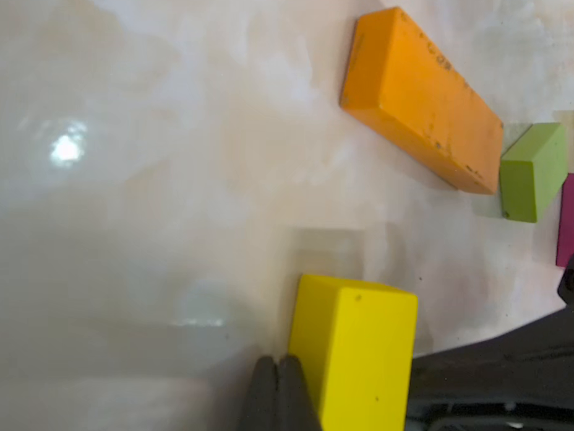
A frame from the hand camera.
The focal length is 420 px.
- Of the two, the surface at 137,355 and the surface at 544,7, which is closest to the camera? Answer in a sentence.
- That's the surface at 137,355.
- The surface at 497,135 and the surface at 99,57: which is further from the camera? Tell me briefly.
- The surface at 497,135, I'd say.
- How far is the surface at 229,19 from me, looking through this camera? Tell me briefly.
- Maybe 0.085 m.
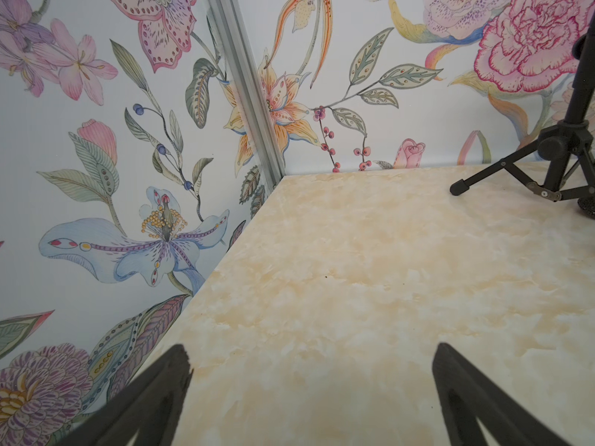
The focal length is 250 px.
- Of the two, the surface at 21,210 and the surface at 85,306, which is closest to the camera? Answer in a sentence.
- That's the surface at 21,210.
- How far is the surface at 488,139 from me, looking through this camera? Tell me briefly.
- Maybe 0.392 m.
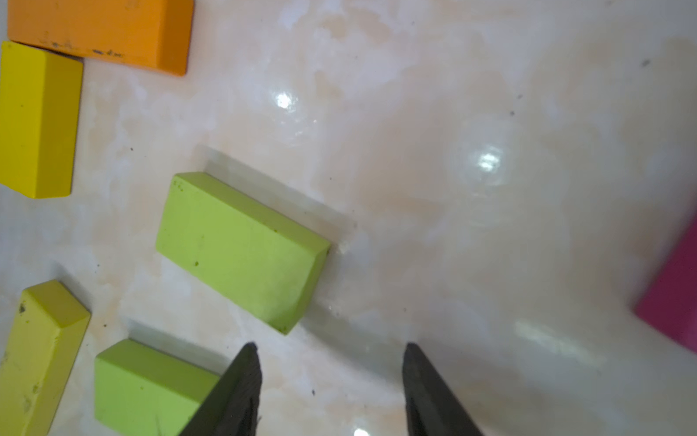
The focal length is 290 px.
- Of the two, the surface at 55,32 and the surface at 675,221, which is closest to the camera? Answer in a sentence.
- That's the surface at 675,221.
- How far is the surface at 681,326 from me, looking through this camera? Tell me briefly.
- Maybe 0.073 m.
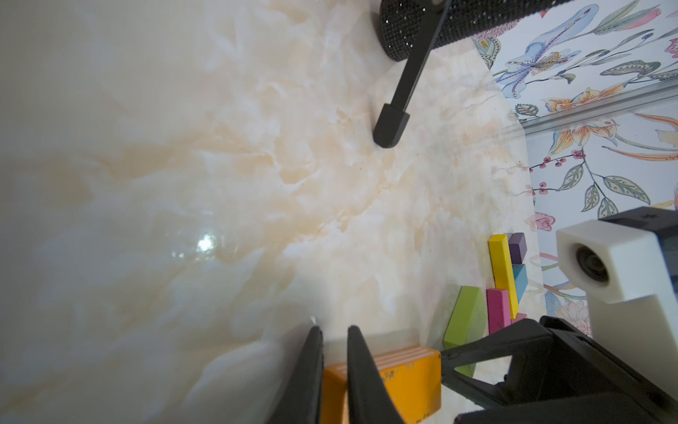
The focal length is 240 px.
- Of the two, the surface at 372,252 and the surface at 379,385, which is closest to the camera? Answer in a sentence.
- That's the surface at 379,385.
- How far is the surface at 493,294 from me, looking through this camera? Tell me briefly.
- Maybe 0.261 m.
